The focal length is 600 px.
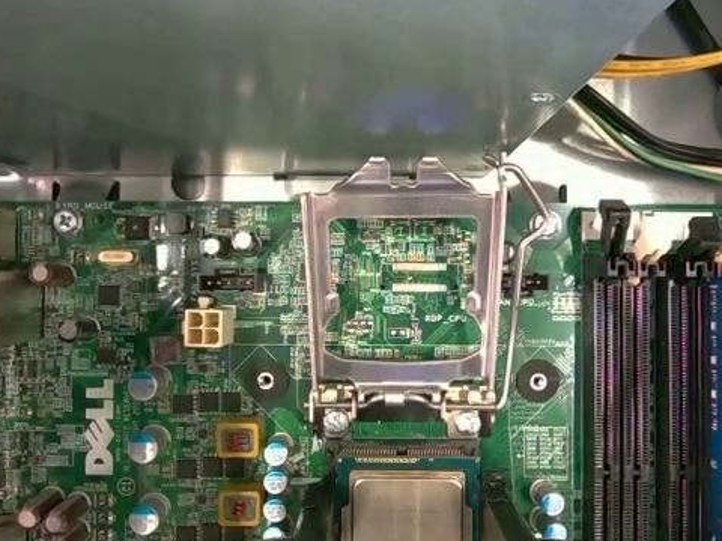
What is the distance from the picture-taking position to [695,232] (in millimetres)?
146

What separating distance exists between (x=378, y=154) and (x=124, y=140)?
0.058 metres

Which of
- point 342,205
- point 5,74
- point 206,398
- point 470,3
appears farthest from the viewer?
point 206,398

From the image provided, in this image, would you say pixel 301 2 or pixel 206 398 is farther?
pixel 206 398

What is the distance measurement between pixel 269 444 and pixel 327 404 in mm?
18

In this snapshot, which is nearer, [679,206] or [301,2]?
[301,2]

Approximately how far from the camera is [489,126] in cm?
11.8

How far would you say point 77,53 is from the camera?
0.081 m

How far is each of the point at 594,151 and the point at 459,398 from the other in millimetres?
83

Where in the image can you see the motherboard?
(119, 353)

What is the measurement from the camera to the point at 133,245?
167 mm

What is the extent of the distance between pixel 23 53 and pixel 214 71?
2.5 centimetres

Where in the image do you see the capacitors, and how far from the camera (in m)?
(276, 481), 0.156 m

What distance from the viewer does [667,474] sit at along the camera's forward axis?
157 millimetres

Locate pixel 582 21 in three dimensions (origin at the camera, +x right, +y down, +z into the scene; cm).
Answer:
(2.6, -2.9, 6.9)

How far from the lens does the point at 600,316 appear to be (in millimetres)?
160

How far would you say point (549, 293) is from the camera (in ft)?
0.539

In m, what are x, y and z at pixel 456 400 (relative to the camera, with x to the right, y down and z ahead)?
(0.026, 0.035, 0.161)

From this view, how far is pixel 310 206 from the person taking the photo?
0.142 meters
